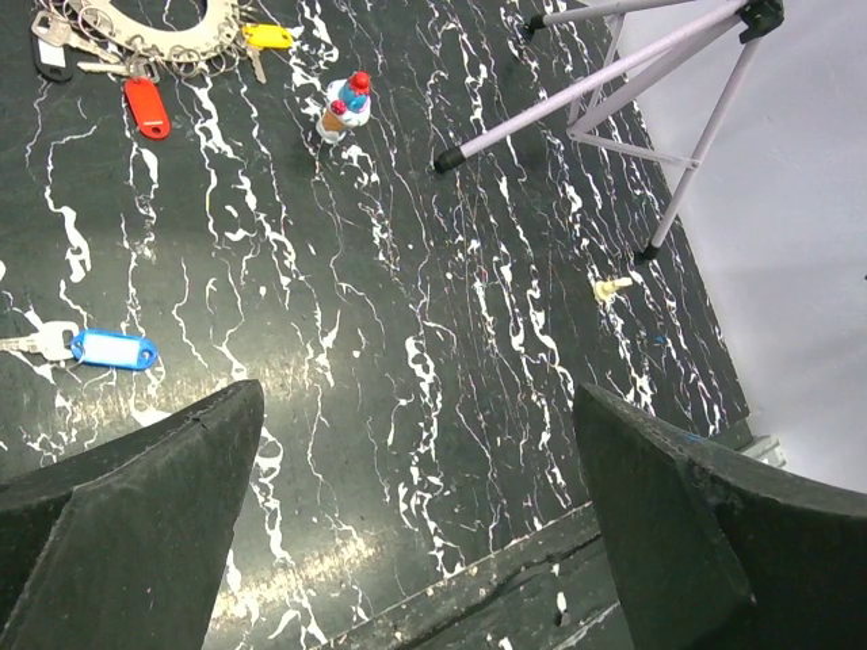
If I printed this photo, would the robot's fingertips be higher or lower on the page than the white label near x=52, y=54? lower
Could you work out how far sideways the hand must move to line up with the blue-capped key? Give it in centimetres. left by 20.6
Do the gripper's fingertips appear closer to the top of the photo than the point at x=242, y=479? yes
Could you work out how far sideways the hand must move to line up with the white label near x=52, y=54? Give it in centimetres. left by 26.0
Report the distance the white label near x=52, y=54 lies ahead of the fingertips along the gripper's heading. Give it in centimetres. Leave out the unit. 30.2
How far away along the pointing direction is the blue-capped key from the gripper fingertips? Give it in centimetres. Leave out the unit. 12.3
